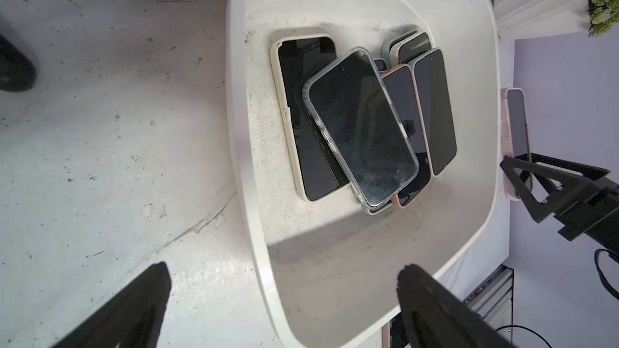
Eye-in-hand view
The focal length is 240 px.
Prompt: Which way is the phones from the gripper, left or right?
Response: Right.

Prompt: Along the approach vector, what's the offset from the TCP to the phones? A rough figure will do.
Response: Approximately 16 centimetres.

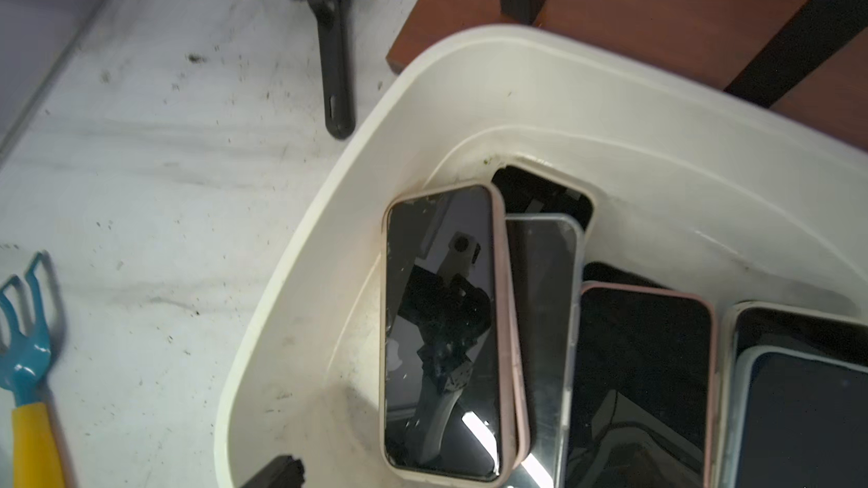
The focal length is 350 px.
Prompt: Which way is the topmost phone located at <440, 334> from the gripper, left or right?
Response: Left.

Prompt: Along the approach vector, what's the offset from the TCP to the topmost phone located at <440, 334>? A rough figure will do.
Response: Approximately 11 centimetres.

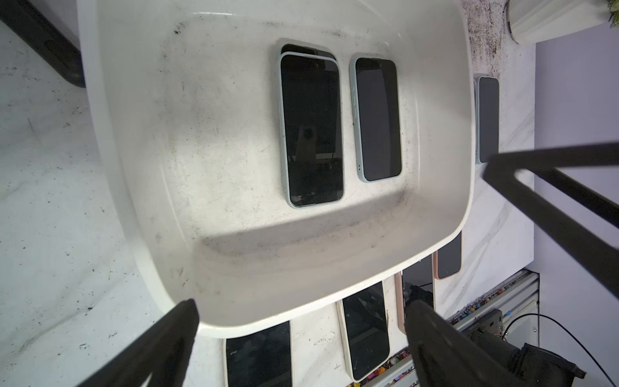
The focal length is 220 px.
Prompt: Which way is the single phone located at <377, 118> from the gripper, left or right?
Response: Right.

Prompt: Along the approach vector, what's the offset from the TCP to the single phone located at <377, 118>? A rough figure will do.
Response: Approximately 24 centimetres.

